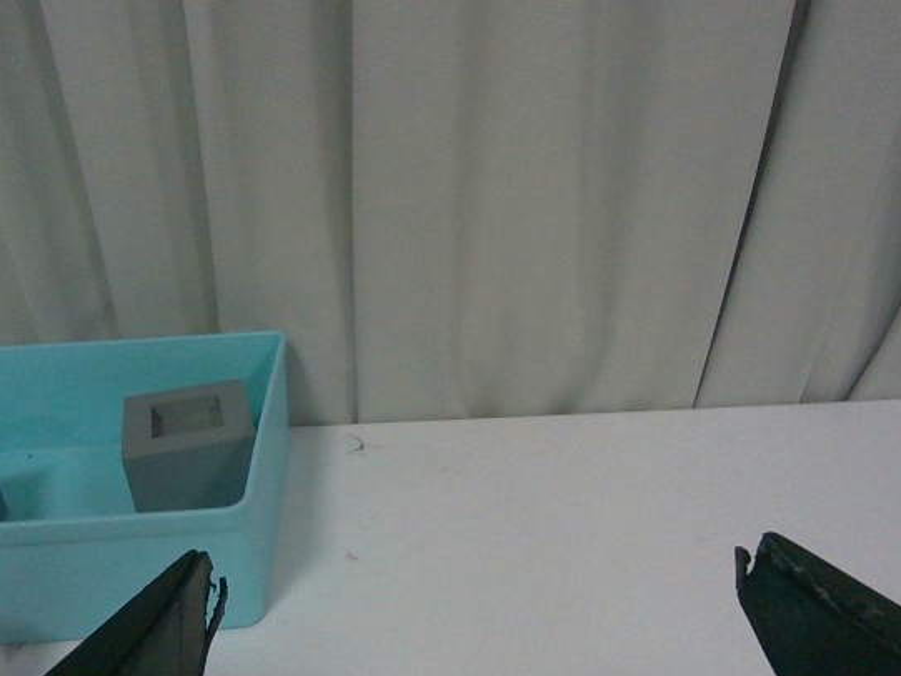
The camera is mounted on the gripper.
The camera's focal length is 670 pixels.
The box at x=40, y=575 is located 0.352 m from the end effector's fingertips.
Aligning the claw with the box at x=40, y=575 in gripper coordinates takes 0.212 m left and 0.199 m down.
